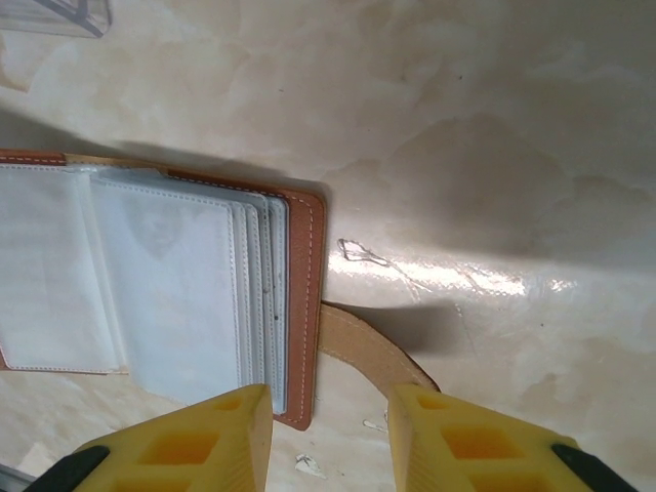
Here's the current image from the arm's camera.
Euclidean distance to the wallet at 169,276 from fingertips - 8.0 cm.
